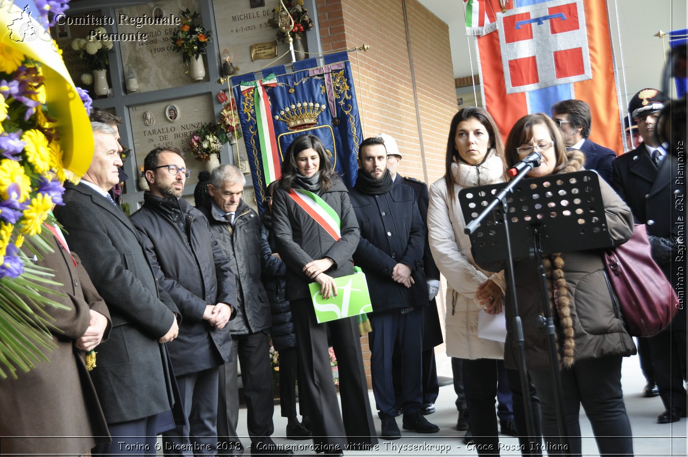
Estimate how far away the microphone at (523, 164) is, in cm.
238.3
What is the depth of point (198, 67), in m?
6.094
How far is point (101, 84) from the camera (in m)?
6.254
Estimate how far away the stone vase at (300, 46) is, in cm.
590.6
